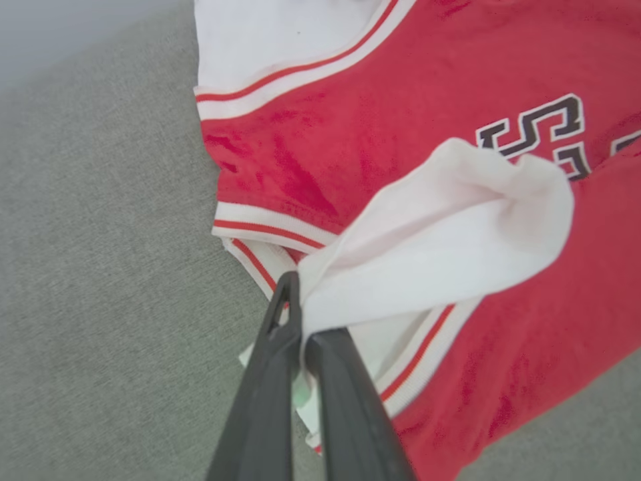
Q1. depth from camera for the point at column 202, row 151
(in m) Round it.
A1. ~0.19 m

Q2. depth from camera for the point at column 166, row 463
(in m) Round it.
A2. ~0.16 m

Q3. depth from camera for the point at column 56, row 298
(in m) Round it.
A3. ~0.18 m

